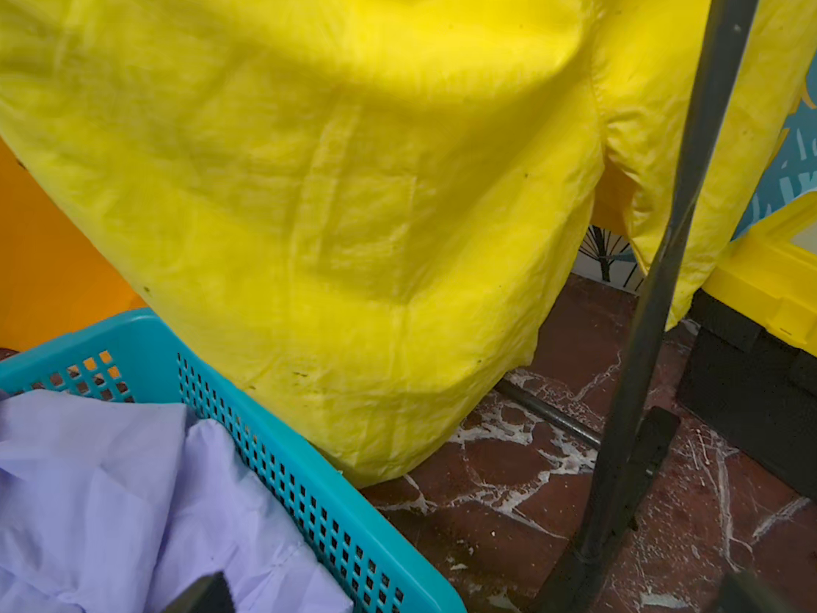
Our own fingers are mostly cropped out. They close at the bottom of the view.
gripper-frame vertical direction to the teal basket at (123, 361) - down
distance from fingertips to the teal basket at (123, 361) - 15.4in
